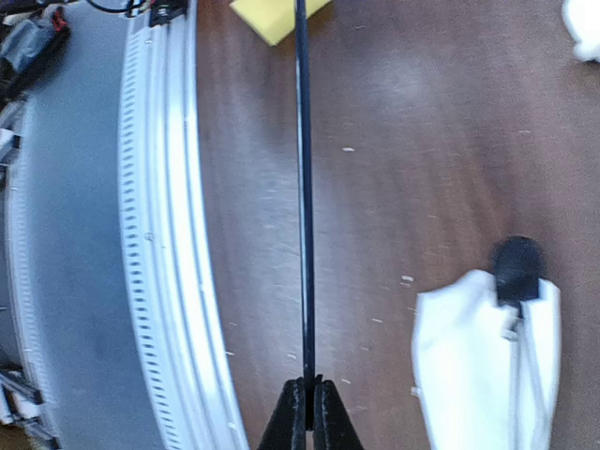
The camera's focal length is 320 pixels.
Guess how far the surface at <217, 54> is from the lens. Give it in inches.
12.9 inches
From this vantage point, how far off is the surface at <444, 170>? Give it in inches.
9.8 inches
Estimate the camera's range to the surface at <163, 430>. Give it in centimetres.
32.2 centimetres
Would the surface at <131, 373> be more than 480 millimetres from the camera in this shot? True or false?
False
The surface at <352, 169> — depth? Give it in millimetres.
273 millimetres
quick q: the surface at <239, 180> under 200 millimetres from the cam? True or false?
False
